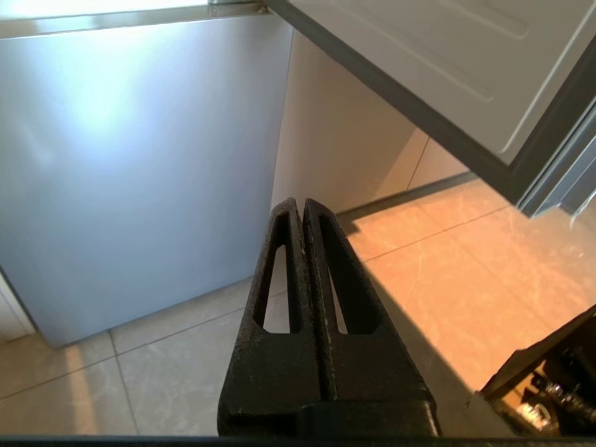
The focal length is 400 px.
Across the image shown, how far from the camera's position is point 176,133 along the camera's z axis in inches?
29.57

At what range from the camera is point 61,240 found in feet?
2.535

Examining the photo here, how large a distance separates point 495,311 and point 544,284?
0.241m

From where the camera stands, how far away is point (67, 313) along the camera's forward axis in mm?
917

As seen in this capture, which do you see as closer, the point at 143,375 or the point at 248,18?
the point at 248,18

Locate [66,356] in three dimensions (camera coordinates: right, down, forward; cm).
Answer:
(-59.0, 33.7, 98.7)

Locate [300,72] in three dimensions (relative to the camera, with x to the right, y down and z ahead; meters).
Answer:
(0.003, -0.331, 0.890)

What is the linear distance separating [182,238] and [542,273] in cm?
119.6

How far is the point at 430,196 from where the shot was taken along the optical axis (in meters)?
1.605

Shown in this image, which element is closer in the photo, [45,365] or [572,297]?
[45,365]

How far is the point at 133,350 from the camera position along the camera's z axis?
102.4 cm

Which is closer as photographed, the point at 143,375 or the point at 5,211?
the point at 5,211

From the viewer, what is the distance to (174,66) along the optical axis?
666 millimetres

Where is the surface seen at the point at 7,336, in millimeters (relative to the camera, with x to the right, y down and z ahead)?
(-739, 289, 976)

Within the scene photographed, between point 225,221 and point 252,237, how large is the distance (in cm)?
11.9

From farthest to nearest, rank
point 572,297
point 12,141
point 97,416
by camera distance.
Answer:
point 572,297, point 97,416, point 12,141

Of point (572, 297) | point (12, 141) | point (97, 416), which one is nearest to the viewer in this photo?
point (12, 141)

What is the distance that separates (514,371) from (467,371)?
9.81 inches

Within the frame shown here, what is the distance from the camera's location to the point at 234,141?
0.839 m

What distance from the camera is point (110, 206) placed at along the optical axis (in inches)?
30.74

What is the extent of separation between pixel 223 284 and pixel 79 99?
667 mm

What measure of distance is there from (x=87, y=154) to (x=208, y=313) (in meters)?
0.595

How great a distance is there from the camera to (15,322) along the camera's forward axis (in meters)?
0.957
